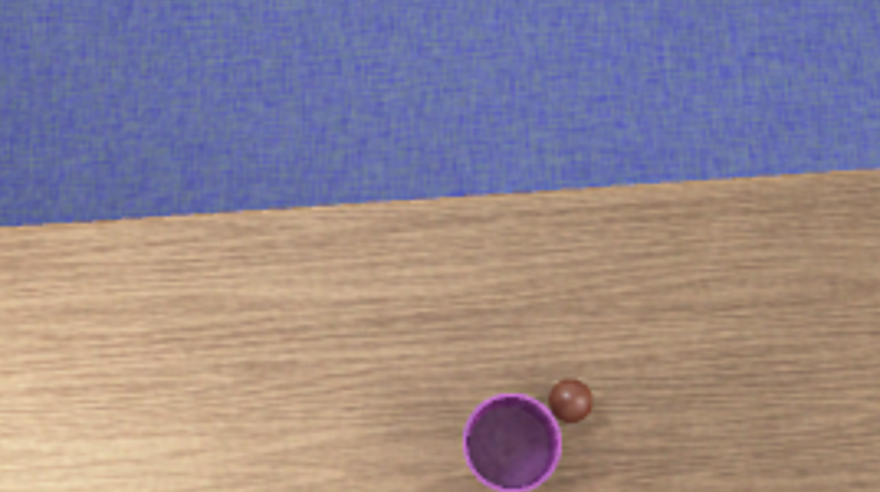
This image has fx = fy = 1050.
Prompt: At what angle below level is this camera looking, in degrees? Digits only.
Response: 76

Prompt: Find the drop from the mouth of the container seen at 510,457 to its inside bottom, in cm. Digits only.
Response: 8

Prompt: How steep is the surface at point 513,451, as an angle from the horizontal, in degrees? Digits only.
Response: 0

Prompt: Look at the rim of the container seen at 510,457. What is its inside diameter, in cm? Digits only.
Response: 8

